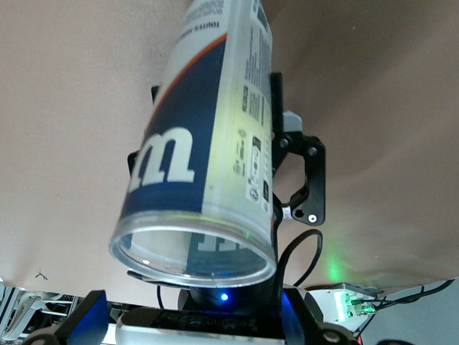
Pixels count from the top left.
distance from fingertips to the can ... 71 mm
